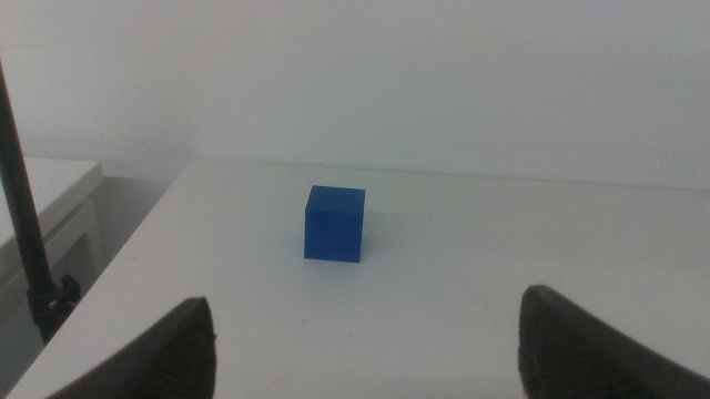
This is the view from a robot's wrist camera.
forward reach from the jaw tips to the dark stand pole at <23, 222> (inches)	11.7
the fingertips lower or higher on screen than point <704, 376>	higher
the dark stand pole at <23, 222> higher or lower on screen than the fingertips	higher
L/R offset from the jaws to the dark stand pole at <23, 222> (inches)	left 11.3
